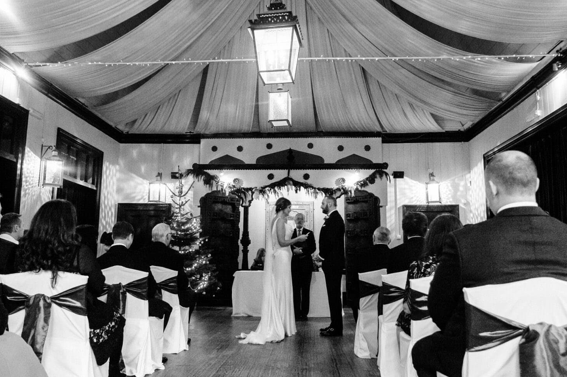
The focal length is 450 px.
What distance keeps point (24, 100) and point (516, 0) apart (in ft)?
20.5

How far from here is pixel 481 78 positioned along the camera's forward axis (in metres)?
6.48

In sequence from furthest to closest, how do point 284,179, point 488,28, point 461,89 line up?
point 284,179
point 461,89
point 488,28

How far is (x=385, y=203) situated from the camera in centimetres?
934

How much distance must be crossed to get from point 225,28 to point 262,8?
723 mm

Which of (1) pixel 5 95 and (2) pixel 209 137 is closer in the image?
(1) pixel 5 95

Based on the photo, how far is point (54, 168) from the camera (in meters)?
6.54

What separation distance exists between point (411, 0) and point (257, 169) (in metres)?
5.03

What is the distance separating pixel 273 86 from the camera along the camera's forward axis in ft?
23.8

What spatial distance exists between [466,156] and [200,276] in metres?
5.98

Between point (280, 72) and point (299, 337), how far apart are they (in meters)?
3.12

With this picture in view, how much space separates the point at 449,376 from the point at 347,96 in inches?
285

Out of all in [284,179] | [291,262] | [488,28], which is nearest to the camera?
[488,28]

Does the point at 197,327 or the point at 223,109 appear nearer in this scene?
the point at 197,327

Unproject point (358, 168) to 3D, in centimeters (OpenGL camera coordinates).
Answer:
(157, 42, -949)

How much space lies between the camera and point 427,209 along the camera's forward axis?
9.23m

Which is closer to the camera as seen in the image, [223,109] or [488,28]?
[488,28]

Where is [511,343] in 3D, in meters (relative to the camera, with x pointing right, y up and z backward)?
(0.79, -0.54, -1.56)

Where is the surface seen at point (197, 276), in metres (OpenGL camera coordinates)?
(-1.53, -1.56, -7.86)

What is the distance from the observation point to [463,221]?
30.4 feet

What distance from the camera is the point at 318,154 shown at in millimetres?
9632

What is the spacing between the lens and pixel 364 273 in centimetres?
451

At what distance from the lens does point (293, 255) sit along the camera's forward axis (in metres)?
7.04
